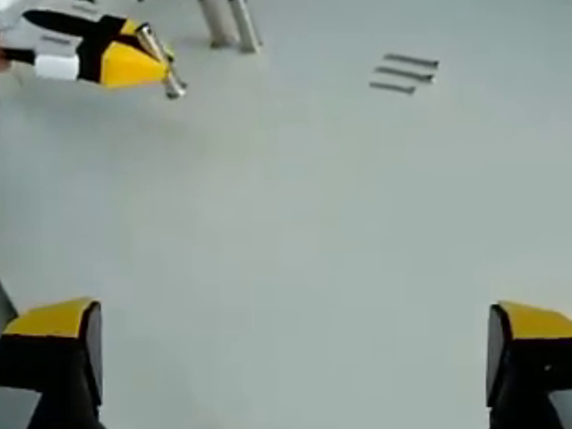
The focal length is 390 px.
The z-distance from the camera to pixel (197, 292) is 8.6 in.
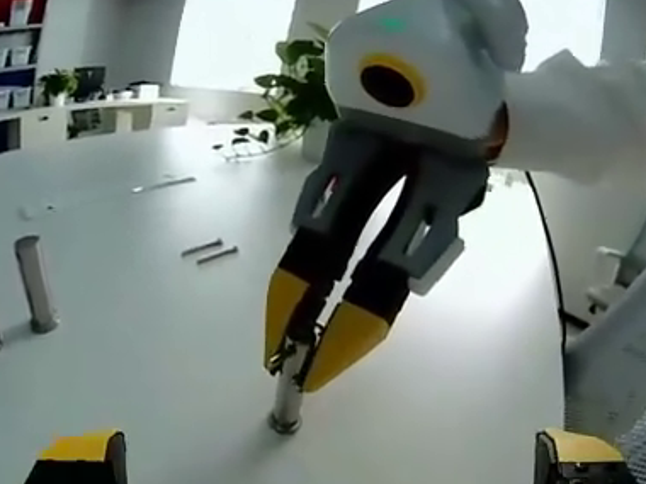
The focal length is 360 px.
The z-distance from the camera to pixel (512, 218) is 31.9 in.
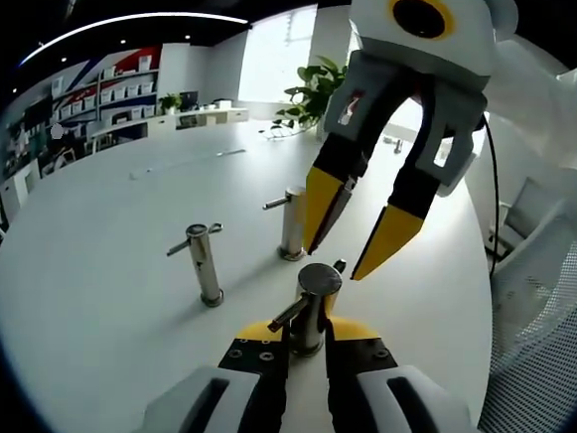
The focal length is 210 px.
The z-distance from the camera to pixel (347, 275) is 7.0 in.
